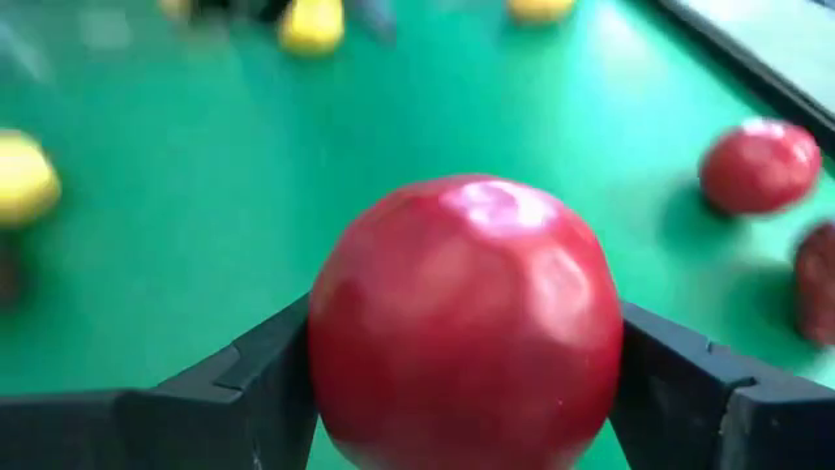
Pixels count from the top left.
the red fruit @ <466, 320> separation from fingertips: 3.9 cm
